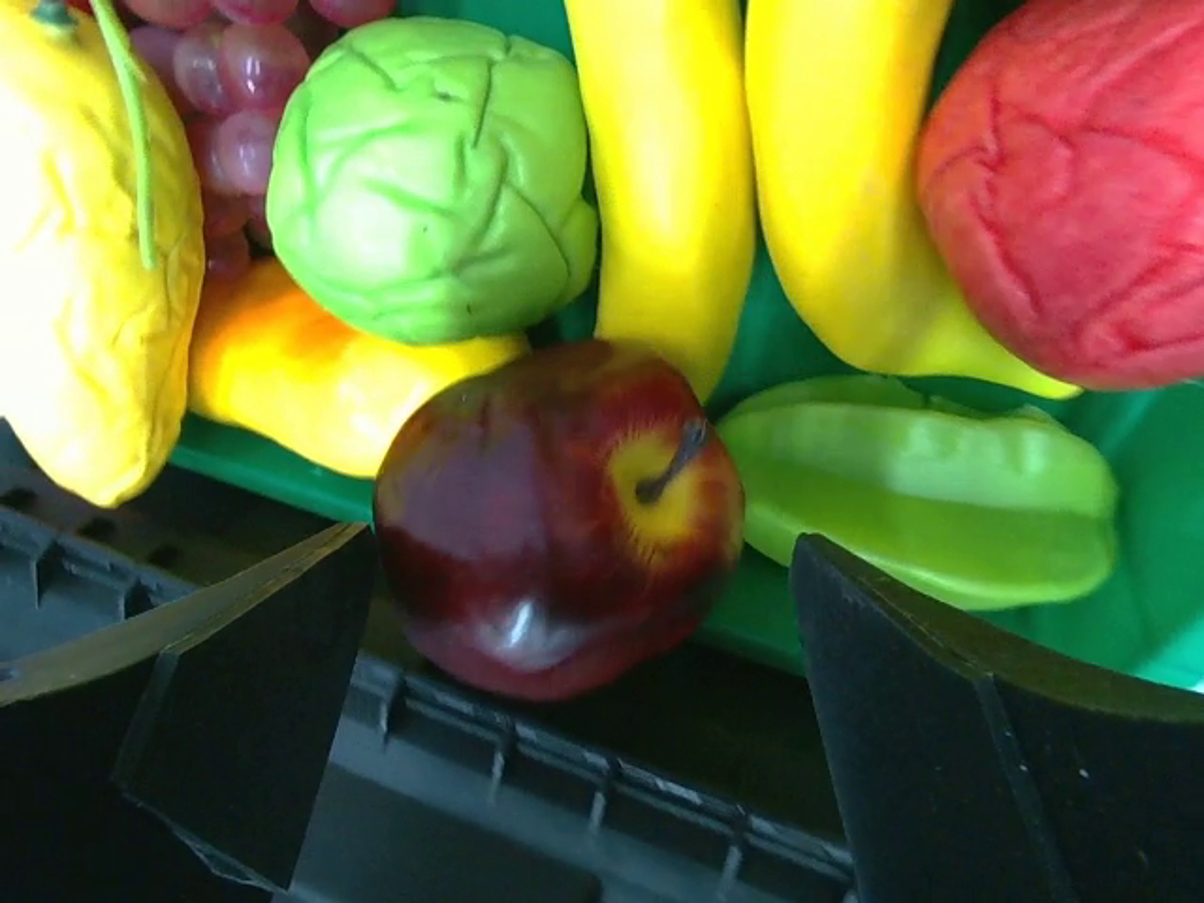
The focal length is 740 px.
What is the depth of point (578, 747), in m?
0.165
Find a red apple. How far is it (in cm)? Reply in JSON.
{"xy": [557, 512], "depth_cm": 13.1}
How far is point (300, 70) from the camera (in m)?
0.150
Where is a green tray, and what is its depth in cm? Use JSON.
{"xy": [1139, 625], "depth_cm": 15.0}
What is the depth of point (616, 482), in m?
0.135
